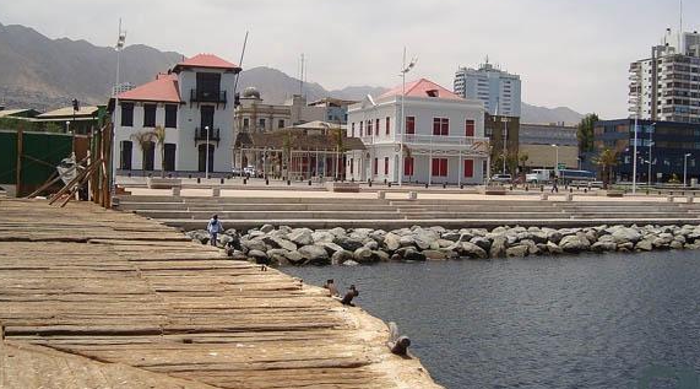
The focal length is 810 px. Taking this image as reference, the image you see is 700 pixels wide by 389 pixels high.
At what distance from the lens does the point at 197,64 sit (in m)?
66.6

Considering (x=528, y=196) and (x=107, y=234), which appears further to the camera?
(x=528, y=196)

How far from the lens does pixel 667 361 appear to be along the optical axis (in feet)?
51.9

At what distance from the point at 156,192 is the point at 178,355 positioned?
31.5 m

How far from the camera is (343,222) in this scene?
3368 centimetres

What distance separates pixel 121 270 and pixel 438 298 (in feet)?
36.3

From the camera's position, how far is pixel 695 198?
59018mm

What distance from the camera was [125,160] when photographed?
65.5 meters

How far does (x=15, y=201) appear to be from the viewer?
91.9 feet

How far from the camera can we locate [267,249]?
2828 cm

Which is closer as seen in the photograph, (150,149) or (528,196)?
(528,196)

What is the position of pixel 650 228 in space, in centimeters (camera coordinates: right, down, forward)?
(1521, 174, 4051)

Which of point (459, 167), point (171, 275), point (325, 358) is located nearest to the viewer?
point (325, 358)

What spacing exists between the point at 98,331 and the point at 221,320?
1.40 metres

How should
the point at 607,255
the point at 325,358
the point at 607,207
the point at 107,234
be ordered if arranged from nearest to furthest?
the point at 325,358 → the point at 107,234 → the point at 607,255 → the point at 607,207

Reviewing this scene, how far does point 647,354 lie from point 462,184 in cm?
4859

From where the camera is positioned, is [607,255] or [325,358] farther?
[607,255]

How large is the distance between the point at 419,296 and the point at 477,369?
7.87m

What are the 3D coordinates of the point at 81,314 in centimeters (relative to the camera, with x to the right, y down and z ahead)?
(-301, 135, 911)

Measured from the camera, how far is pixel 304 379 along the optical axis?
708 cm

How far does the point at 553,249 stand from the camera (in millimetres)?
34156

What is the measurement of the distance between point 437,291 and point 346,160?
53.3m

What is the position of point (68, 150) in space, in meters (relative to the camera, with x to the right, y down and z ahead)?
(-11.76, -1.84, 33.88)
